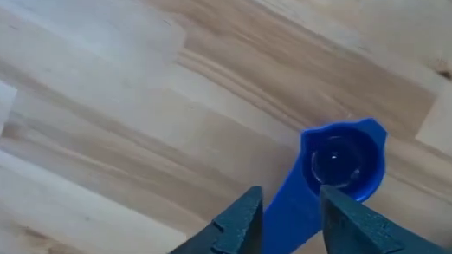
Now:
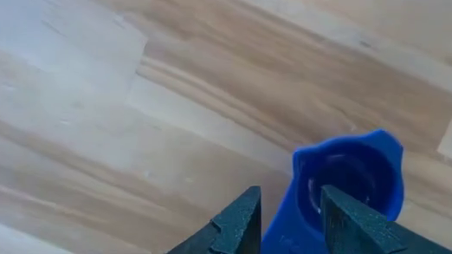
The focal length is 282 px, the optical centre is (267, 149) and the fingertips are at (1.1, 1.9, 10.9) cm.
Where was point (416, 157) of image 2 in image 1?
[397, 141]
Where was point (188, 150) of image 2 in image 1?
[213, 126]
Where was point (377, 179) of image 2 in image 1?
[365, 158]
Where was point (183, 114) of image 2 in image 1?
[212, 97]
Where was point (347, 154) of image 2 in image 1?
[342, 136]
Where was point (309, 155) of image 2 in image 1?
[313, 136]
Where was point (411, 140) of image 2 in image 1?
[394, 128]
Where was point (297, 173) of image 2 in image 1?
[303, 150]
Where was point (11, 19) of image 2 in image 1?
[75, 12]
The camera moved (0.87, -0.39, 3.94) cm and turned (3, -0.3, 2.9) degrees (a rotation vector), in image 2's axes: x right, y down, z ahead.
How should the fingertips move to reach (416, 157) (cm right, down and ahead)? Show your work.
Same point in image 1: (397, 141)
Lens distortion: small
Without the rotation = (397, 141) rotated by (-3, 0.3, -2.9) degrees = (399, 149)
Shift in x = 399 - 416 = -17 px
Pixels from centre = 399 - 267 = 132 px
Depth = (focal length * move right - pixels from centre * move ahead) / shift = (282 * 0.87 - 132 * 3.94) / (-17) = (245.34 - 520.08) / (-17) = -274.74 / (-17) = 16.2 cm
Right of the camera = (x - centre x) * depth / focal length = (416 - 267) * 16.2 / 282 = 8.6 cm
Down from the camera = (y - centre y) * depth / focal length = (157 - 149) * 16.2 / 282 = 0.5 cm
From the fingertips = (right, down, depth) - fingertips = (8.6, 0.5, 16.2) - (1.1, 1.9, 10.9) = (7.5, -1.4, 5.3) cm
Is that point where the fingertips would close? no
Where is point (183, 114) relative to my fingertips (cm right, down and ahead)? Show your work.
Same point in image 1: (212, 97)
Lens distortion: small
Without the rotation = (212, 97) rotated by (-3, 0.3, -2.9) degrees = (212, 115)
Shift in x = 212 - 183 = 29 px
Pixels from centre = 212 - 267 = -55 px
Depth = (focal length * move right - pixels from centre * move ahead) / shift = (282 * 0.87 - (-55) * 3.94) / 29 = (245.34 - (-216.7)) / 29 = 462.04 / 29 = 15.9 cm
Right of the camera = (x - centre x) * depth / focal length = (183 - 267) * 15.9 / 282 = -4.7 cm
Down from the camera = (y - centre y) * depth / focal length = (114 - 149) * 15.9 / 282 = -2.0 cm
From the fingertips = (right, down, depth) - fingertips = (-4.7, -2.0, 15.9) - (1.1, 1.9, 10.9) = (-5.8, -3.9, 5.0) cm
Is that point where the fingertips would close? no
